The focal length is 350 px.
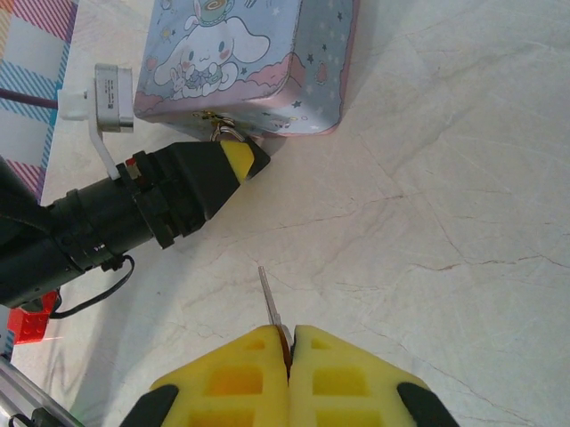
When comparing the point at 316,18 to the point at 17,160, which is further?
the point at 17,160

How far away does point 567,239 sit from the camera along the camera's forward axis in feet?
0.586

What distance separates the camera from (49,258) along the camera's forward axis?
0.746ft

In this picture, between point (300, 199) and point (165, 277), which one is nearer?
point (300, 199)

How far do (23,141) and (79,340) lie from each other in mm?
420

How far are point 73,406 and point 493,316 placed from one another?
49.3 centimetres

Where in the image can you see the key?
[270,301]

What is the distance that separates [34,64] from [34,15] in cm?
9.3

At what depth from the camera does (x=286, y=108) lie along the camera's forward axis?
0.769 feet

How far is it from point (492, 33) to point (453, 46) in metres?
0.022

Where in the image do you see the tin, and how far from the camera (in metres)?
(245, 67), 0.233 metres

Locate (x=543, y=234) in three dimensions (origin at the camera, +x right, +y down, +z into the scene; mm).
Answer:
(140, 10, 185)

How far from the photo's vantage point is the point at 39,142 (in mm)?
671

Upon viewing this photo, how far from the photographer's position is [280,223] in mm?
290

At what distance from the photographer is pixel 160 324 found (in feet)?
1.187

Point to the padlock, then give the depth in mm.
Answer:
(228, 133), 288 mm

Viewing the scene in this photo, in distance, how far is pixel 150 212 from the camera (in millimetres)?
232

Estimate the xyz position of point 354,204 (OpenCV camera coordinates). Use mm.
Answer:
(53, -8, 253)

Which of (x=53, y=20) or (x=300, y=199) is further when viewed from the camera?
(x=53, y=20)

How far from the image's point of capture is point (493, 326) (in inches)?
7.54
